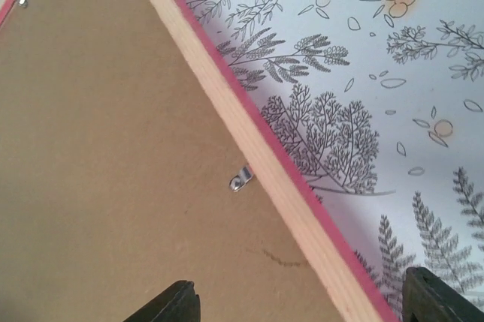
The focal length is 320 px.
> If someone blew on the brown backing board @ column 104, row 215 from the side facing away from the middle of the photo, which way would it drift in the image, left or right?
Right
> If the image is split into two equal columns numbered 0 and 1 from the left, which holds the brown backing board @ column 104, row 215, column 1 or column 0?
Column 0
